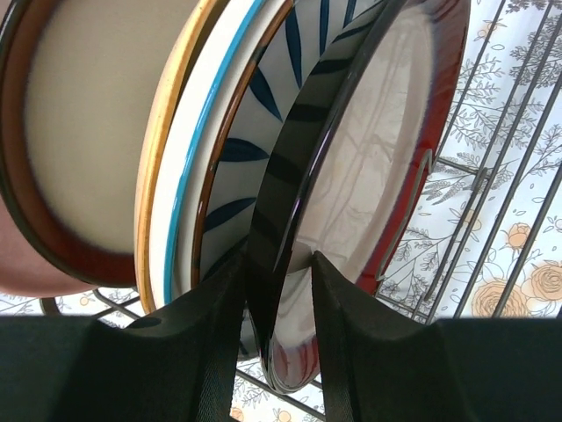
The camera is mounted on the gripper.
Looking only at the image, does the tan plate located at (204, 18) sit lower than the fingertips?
No.
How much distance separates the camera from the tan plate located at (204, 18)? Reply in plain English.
Roughly 91 mm from the viewpoint.
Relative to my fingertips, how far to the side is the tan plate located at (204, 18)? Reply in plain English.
Probably 19 mm left.
